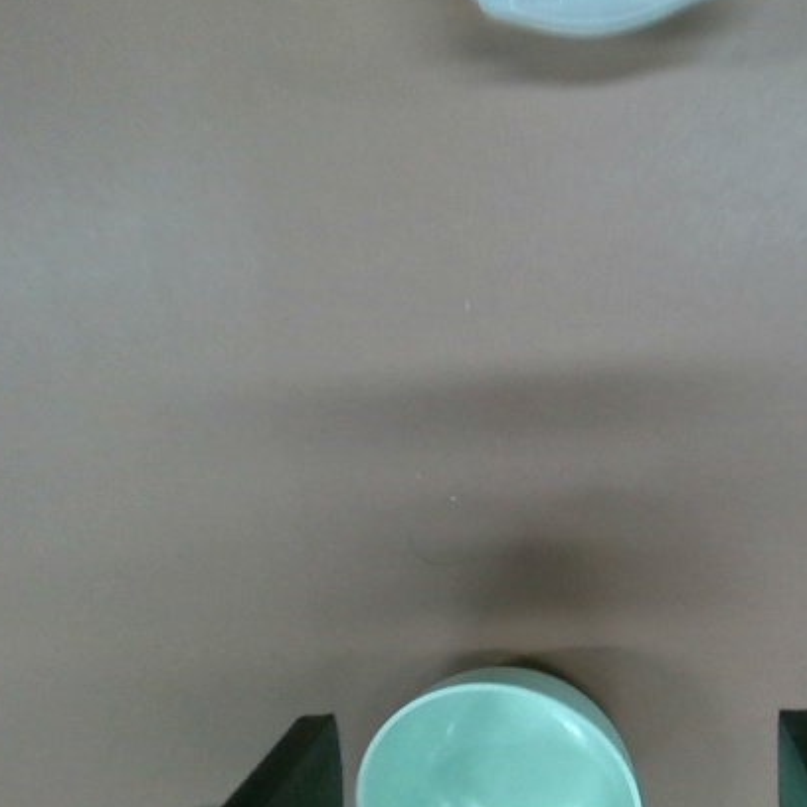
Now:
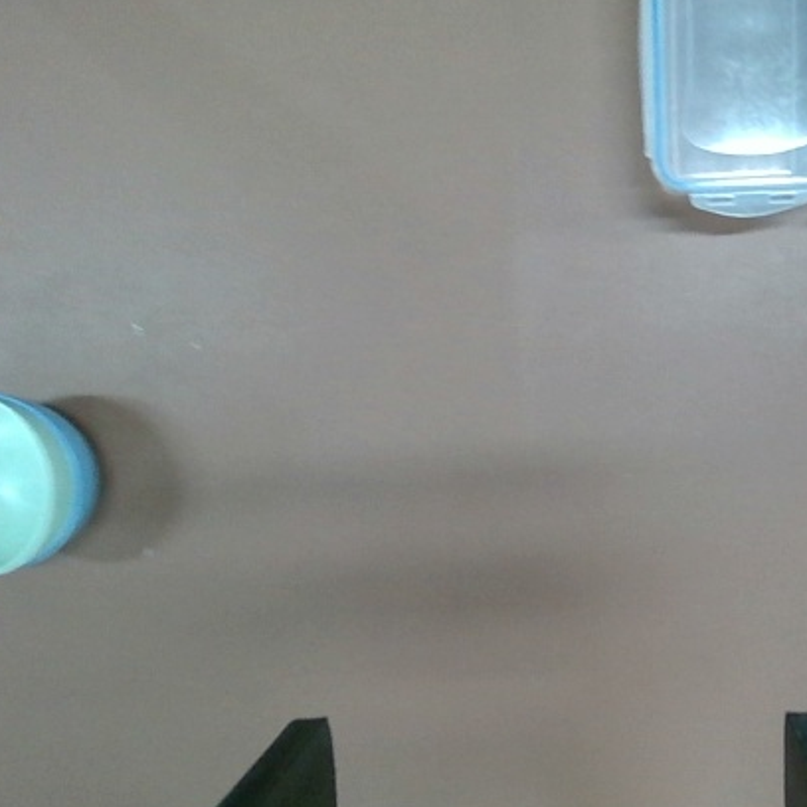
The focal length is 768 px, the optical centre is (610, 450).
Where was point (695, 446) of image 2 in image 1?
[557, 451]
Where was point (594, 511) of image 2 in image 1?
[404, 554]
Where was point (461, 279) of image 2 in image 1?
[167, 180]
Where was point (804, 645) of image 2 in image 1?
[744, 768]
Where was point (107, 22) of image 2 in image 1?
out of view
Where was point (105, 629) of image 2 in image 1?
out of view
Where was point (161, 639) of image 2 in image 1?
out of view
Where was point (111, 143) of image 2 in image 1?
out of view
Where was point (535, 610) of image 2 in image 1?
[328, 699]
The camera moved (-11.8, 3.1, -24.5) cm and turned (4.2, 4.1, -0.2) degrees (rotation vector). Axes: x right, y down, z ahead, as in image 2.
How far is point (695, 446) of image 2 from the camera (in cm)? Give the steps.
Same point in image 1: (557, 451)
Lens distortion: small
With the camera's turn undone = (557, 451) rotated by (-4.2, -4.1, 0.2) degrees = (501, 507)
Parallax in x = 501 - 695 = -194 px
Pixels from centre = 501 - 610 = -109 px
Depth = (focal length · move right - pixels from centre · move ahead) / parallax = (768 · (-11.8) - (-109) · (-24.5)) / (-194) = (-9062.4 - 2670.5) / (-194) = -11732.9 / (-194) = 60.5 cm
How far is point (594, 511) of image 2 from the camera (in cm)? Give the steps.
Same point in image 1: (404, 554)
Lens distortion: small
With the camera's turn undone = (404, 554) rotated by (-4.2, -4.1, 0.2) degrees = (340, 614)
Parallax in x = 340 - 594 = -254 px
Pixels from centre = 340 - 610 = -270 px
Depth = (focal length · move right - pixels from centre · move ahead) / parallax = (768 · (-11.8) - (-270) · (-24.5)) / (-254) = (-9062.4 - 6615) / (-254) = -15677.4 / (-254) = 61.7 cm
